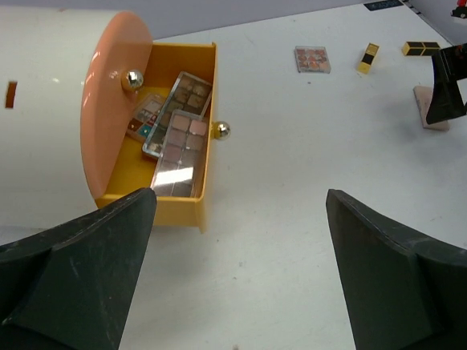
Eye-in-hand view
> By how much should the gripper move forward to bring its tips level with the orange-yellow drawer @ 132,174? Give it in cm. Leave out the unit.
13.9
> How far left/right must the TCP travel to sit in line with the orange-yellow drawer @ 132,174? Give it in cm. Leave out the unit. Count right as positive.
-13.4
